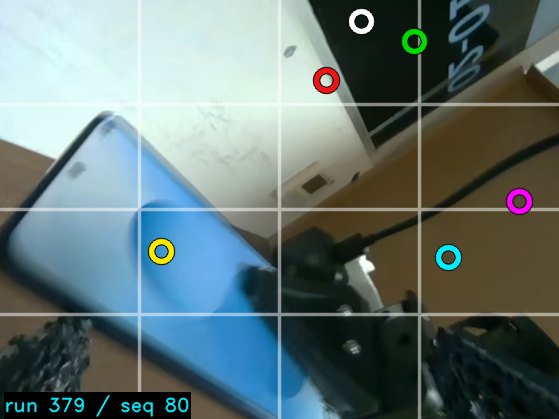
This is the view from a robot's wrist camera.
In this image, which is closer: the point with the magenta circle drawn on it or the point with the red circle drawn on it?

The point with the red circle drawn on it.

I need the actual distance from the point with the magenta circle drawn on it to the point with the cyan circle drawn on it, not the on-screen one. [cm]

Roughly 20.3 centimetres.

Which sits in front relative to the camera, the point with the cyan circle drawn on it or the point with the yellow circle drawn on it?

The point with the yellow circle drawn on it.

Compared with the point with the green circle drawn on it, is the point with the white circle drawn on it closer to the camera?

Yep.

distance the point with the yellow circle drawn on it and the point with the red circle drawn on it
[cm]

Roughly 56.8 centimetres.

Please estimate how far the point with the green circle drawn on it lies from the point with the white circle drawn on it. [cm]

Roughly 16.1 centimetres.

